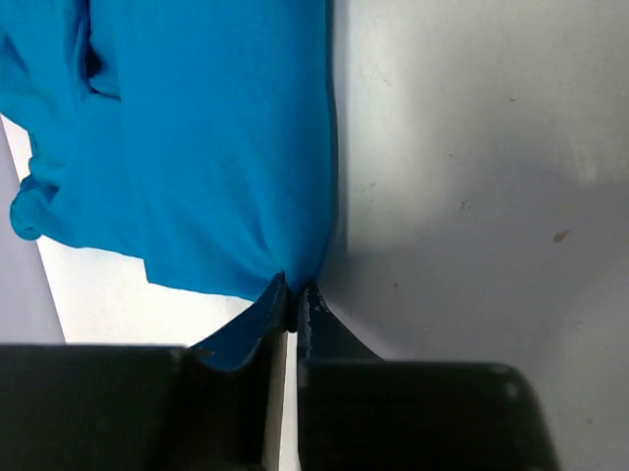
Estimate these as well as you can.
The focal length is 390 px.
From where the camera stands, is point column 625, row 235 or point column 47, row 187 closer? point column 625, row 235
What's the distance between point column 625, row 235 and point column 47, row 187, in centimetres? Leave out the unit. 37.8
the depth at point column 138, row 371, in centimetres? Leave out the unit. 3.3
